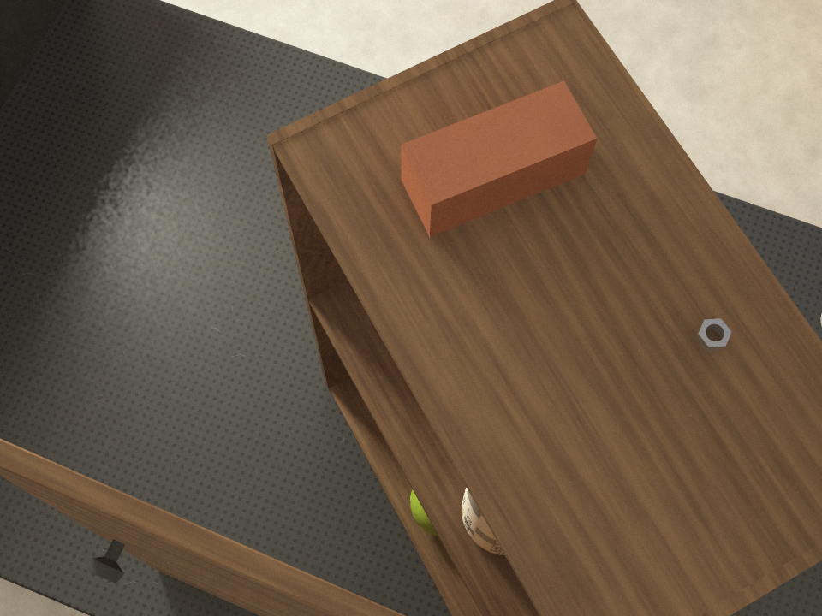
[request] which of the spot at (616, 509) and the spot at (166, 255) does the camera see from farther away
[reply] the spot at (166, 255)
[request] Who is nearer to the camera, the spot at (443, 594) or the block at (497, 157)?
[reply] the block at (497, 157)
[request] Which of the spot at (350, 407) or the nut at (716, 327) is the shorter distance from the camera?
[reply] the nut at (716, 327)
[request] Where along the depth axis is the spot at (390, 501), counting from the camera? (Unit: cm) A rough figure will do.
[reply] 108 centimetres
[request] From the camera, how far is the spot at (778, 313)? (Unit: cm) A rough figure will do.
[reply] 61 centimetres
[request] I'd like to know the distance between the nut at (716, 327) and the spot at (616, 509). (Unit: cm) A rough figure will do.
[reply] 12 centimetres
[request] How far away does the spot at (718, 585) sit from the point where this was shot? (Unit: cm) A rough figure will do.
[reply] 56 centimetres
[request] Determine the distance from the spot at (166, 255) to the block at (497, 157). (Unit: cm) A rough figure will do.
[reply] 66 centimetres
